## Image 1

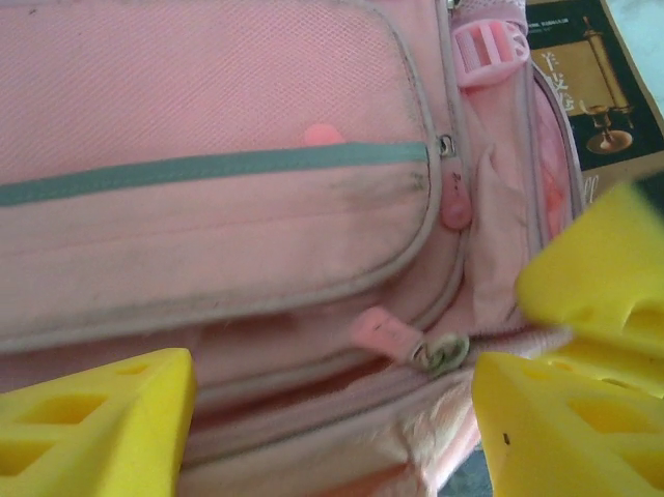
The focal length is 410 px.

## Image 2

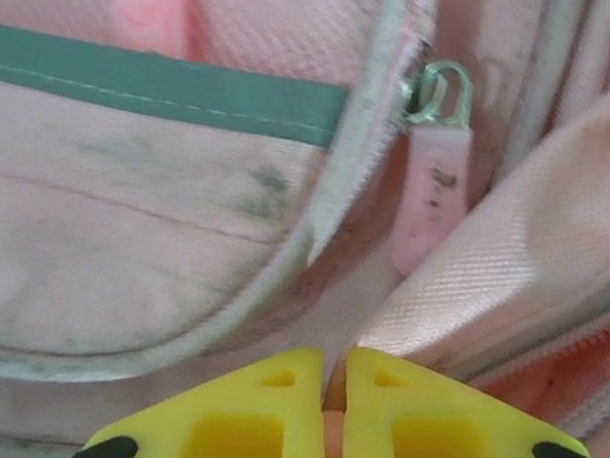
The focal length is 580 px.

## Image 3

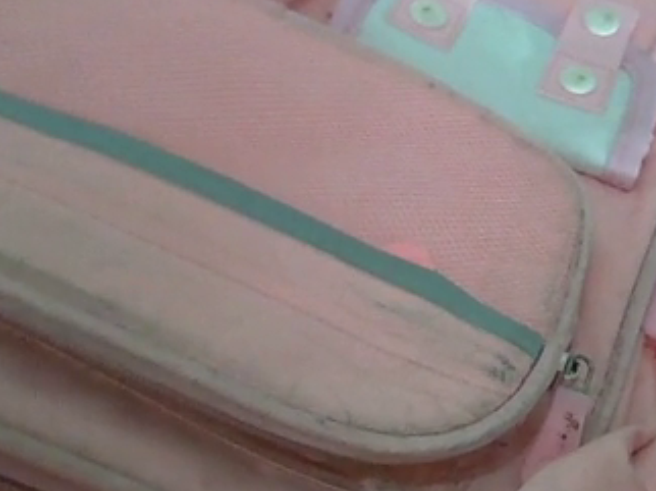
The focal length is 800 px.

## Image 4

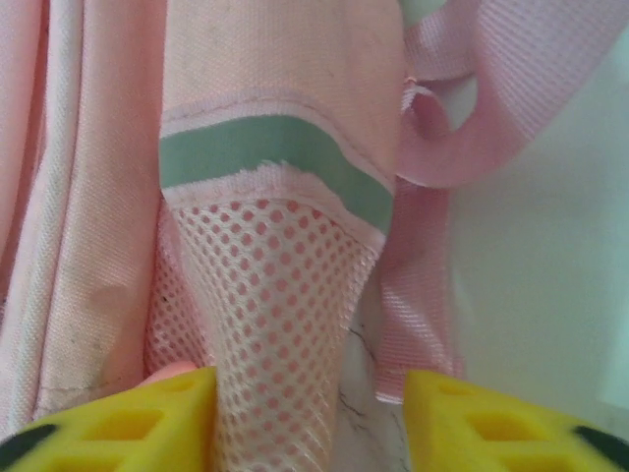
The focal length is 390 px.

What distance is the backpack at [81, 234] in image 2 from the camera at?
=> Approximately 0.105 meters
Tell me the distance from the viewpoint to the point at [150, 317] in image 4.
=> Approximately 0.103 meters
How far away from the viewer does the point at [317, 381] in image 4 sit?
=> Approximately 0.075 meters
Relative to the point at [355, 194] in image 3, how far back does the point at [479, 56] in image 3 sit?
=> Approximately 0.054 meters
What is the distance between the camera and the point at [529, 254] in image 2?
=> Approximately 0.088 meters
